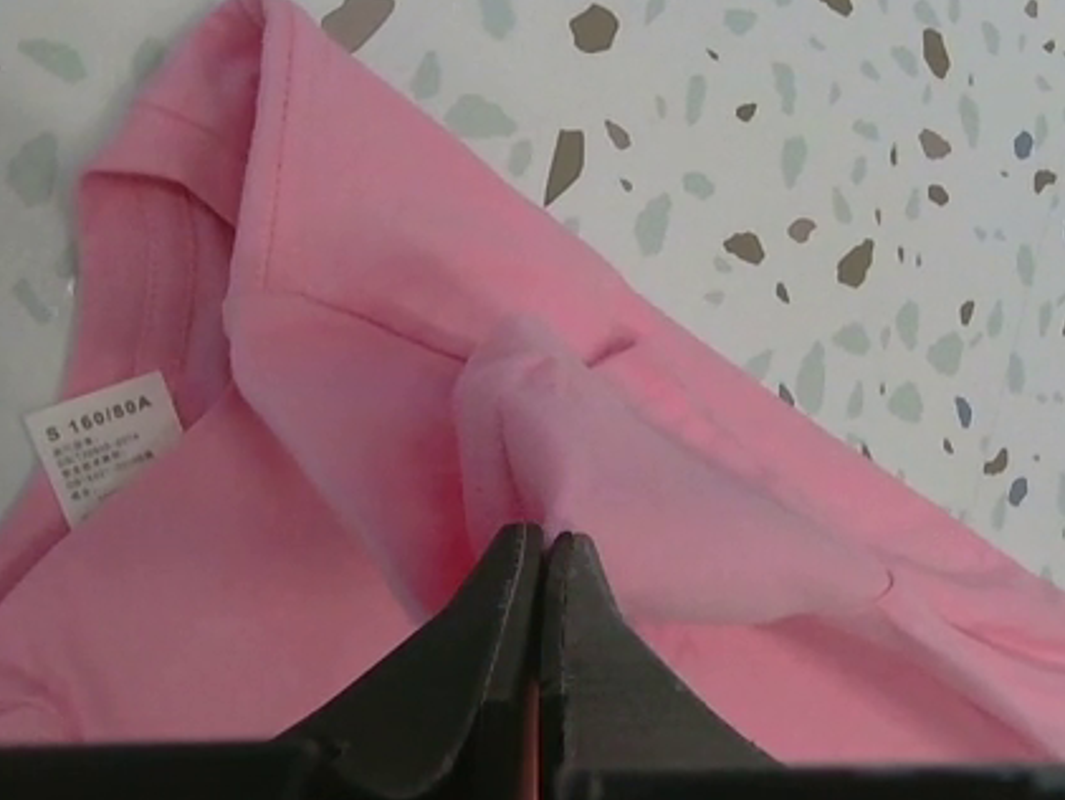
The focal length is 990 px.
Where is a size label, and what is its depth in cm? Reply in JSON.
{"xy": [97, 439], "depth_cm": 22.9}
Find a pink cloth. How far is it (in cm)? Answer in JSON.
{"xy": [408, 370], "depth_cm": 26.0}
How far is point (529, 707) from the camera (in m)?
0.089
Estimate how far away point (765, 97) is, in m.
0.351
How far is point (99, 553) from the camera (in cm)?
22.8
